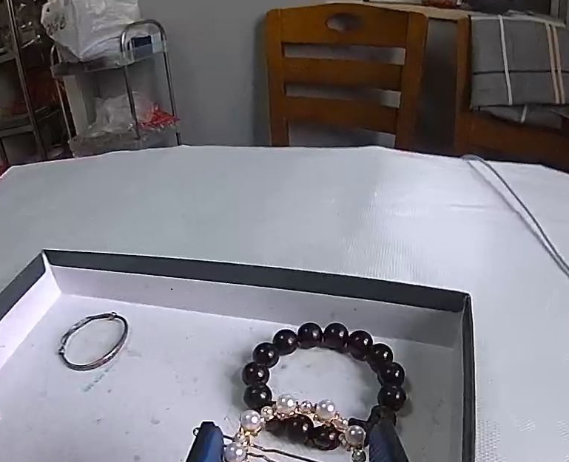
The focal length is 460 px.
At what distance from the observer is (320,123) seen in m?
1.173

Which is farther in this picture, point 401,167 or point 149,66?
point 149,66

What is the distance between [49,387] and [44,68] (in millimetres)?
2413

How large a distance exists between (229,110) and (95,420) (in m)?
1.185

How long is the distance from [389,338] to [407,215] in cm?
15.8

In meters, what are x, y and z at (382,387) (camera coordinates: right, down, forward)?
(0.050, 0.077, 0.214)

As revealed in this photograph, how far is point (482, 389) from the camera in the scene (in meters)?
0.222

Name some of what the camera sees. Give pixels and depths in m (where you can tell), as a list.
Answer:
- thin silver bangle (95, 341)
- black bead bracelet (336, 358)
- shallow grey box tray (262, 276): 0.265 m

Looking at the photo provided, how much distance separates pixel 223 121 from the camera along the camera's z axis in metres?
1.329

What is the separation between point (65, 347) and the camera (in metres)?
0.271

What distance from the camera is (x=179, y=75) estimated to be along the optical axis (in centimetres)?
125.7

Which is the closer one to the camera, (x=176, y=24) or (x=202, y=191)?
(x=202, y=191)

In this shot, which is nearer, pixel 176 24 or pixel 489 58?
pixel 489 58

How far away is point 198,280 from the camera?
0.279 meters

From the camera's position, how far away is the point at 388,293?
246 millimetres

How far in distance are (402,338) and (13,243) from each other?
0.384 meters

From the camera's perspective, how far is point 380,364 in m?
0.230

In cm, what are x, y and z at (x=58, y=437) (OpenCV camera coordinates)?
(-12.6, 10.7, 20.9)
